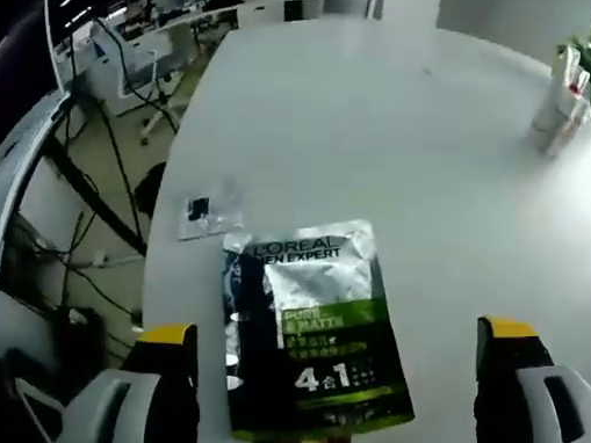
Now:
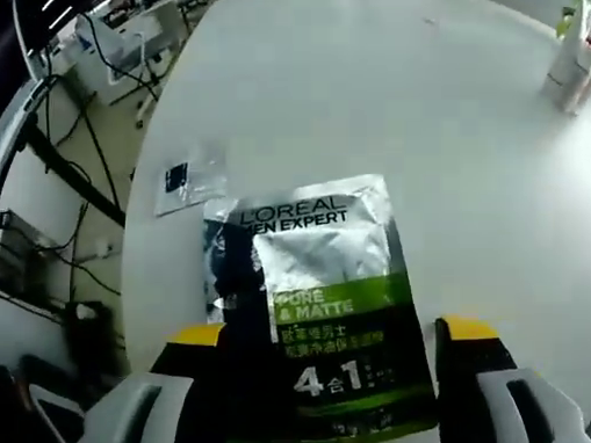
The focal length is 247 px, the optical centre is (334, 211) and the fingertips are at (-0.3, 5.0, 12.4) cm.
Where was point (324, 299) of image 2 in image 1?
[321, 315]
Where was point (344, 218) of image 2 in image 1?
[337, 254]
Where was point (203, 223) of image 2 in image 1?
[222, 252]
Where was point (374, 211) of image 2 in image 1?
[361, 249]
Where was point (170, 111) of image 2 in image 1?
[189, 145]
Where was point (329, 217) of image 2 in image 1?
[326, 253]
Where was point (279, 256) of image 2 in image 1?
[285, 282]
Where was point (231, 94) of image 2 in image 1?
[246, 138]
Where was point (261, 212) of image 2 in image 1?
[271, 247]
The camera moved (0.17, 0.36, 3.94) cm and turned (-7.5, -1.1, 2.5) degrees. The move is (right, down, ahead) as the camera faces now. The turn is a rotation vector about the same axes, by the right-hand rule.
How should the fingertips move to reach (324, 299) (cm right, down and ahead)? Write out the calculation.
In image 1: (321, 315)
Lens distortion: too large to triangulate
Estimated depth ≈ 12.3 cm
Right of the camera ≈ -0.5 cm
Down from the camera ≈ 4.6 cm
From the fingertips = (right, down, depth) - fingertips = (-0.5, 4.6, 12.3) - (-0.3, 5.0, 12.4) = (-0.2, -0.4, -0.1) cm
Between the fingers? yes
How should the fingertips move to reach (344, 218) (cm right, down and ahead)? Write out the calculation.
In image 1: (337, 254)
Lens distortion: small
Without the rotation = (337, 254) rotated by (7.5, 1.1, -2.5) degrees = (343, 221)
Disparity in y = 221 - 218 = 3 px, too small to triangulate
Estimated depth ≈ 14.5 cm
Right of the camera = (x - centre x) × depth / focal length = (344 - 334) × 14.5 / 247 = 0.6 cm
Down from the camera = (y - centre y) × depth / focal length = (218 - 211) × 14.5 / 247 = 0.4 cm
From the fingertips = (right, down, depth) - fingertips = (0.6, 0.4, 14.5) - (-0.3, 5.0, 12.4) = (0.9, -4.6, 2.1) cm
Between the fingers? no
